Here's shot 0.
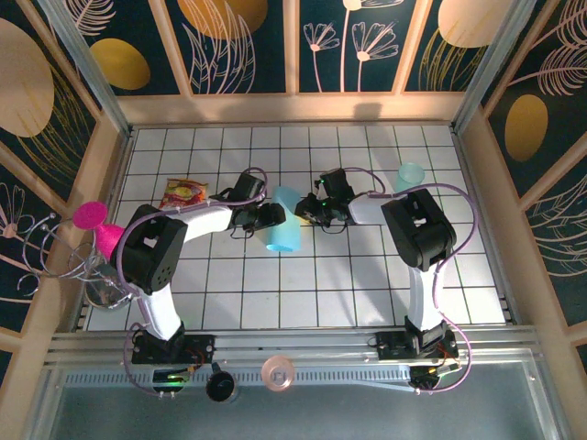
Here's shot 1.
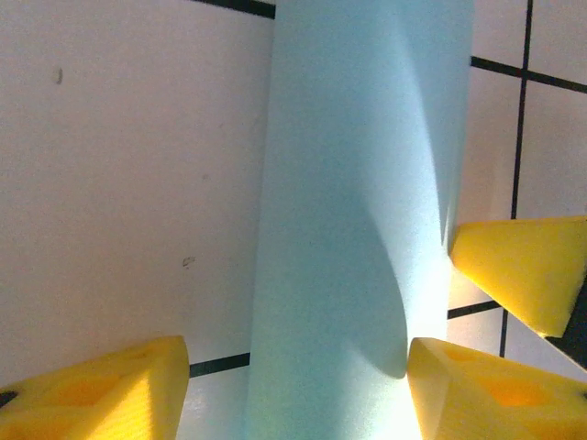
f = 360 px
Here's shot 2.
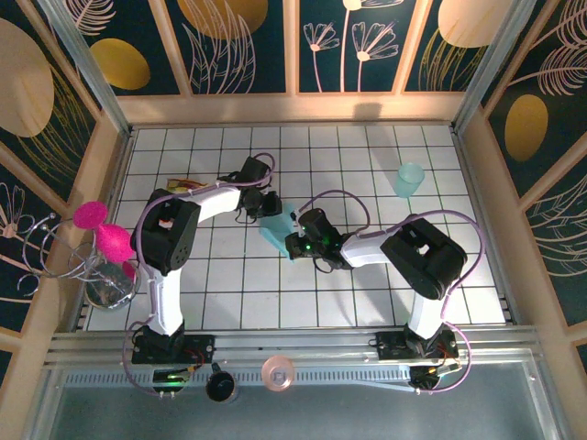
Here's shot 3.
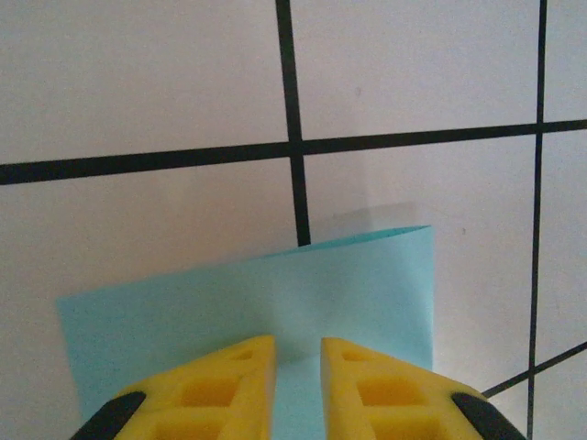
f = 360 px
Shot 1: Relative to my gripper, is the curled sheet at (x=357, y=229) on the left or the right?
Right.
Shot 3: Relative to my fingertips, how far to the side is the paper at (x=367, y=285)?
Right: 0.021 metres.
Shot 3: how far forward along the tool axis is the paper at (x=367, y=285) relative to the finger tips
Approx. 0.021 metres.
